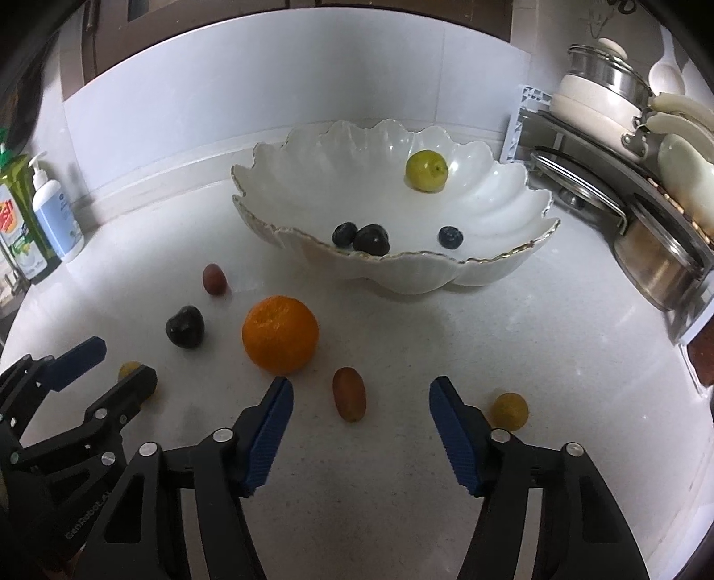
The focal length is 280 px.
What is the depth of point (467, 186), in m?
0.28
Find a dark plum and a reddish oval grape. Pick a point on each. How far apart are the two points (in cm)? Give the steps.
Dark plum: pixel (371, 240), depth ≈ 19.5 cm
Reddish oval grape: pixel (349, 394), depth ≈ 13.8 cm
Offset in the image plane ≈ 9.4 cm
Depth offset = 19.5 − 13.8 = 5.7 cm
Total distance = √(offset in the image plane² + depth offset²) = √(9.4² + 5.7²) = 11.0 cm
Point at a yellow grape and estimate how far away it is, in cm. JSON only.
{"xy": [510, 411], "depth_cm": 12.7}
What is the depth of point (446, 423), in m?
0.09
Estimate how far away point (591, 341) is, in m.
0.17
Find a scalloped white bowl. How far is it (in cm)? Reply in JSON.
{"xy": [500, 268], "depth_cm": 14.2}
